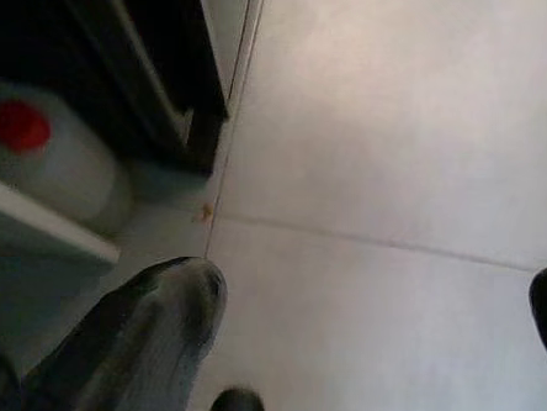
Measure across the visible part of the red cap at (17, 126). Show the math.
Actual size ≈ 4.2 cm
Edge pixels: (4, 146), (32, 106)
Size in pixels = sqrt((32 - 4)^2 + (146 - 106)^2) = 49 px
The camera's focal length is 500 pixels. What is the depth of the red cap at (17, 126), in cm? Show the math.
Depth = focal length * actual size / size in pixels = 500 * 4.2 / 49 = 42.9 cm
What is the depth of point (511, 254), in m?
0.666
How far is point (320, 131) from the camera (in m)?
0.676
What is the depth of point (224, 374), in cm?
61.2
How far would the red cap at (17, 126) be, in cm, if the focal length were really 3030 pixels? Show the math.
Depth = focal length * actual size / size in pixels = 3030 * 4.2 / 49 = 259.7 cm
